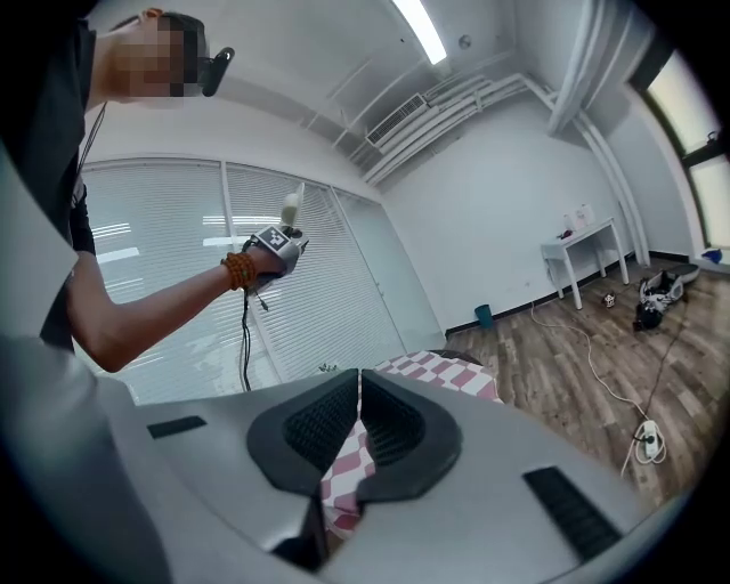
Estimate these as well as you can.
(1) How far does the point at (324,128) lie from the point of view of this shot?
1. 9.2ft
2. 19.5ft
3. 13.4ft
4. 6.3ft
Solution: 4
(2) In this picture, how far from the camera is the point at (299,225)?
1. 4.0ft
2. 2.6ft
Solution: 1
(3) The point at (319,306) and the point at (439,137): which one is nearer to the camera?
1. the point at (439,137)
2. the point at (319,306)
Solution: 2
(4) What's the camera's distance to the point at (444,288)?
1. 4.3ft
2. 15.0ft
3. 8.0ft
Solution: 3
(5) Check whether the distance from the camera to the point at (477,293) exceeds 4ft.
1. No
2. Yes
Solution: 2
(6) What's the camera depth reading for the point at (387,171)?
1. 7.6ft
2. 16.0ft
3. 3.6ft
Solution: 1
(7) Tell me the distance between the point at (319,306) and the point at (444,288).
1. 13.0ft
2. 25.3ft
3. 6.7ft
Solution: 3
